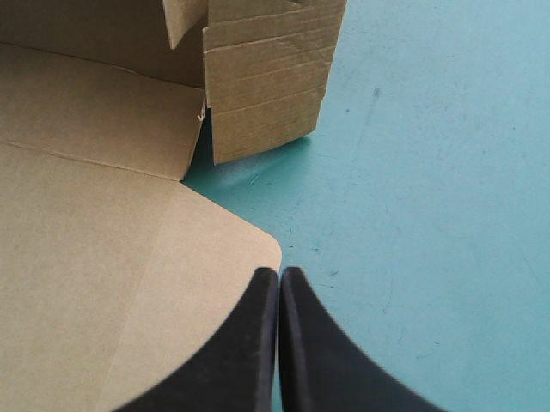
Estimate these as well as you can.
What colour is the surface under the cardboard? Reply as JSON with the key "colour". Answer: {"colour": "blue-green"}
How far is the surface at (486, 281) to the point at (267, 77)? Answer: 23.2 cm
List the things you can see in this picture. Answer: Open cardboard box, blue-green surface, dark gripper tips
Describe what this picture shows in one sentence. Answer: The dark tips of a gripper point towards the open flaps of a brown cardboard box on a blue-green surface.
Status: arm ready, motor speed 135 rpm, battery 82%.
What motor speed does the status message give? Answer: 135 rpm
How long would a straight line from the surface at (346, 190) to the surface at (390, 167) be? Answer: 4.7 cm
